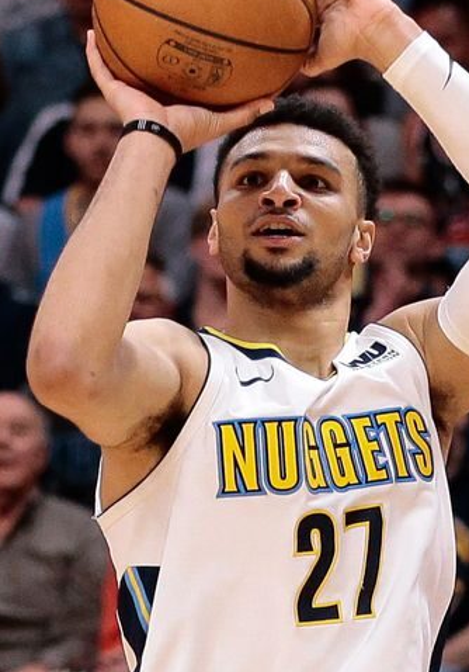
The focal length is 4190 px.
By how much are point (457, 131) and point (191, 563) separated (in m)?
1.10

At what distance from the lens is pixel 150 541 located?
7.20 metres

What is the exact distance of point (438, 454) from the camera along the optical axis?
301 inches

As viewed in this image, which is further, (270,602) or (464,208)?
(464,208)

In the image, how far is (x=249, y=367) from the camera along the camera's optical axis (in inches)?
294

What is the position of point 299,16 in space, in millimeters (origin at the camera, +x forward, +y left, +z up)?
(7691, -120, 586)

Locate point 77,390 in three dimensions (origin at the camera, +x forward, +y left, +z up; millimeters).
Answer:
(6815, 255, -88)

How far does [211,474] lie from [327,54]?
1.09 m

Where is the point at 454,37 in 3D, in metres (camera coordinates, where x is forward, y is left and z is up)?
(19.18, -1.01, 1.37)

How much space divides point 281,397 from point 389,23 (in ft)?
2.82

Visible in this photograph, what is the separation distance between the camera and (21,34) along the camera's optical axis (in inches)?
911

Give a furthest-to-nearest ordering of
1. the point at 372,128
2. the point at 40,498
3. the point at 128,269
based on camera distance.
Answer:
the point at 372,128 > the point at 40,498 > the point at 128,269

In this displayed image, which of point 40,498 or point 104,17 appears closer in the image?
point 104,17

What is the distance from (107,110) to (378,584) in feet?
41.0

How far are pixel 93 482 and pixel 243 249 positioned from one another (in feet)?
31.4

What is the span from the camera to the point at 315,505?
7136mm

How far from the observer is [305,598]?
7.04m

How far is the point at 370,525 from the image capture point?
7.23 metres

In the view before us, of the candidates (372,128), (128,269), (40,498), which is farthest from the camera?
(372,128)

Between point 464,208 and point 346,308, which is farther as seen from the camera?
point 464,208

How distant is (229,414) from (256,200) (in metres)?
0.56

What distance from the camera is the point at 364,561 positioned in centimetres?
718

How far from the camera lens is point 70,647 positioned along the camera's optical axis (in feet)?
49.8
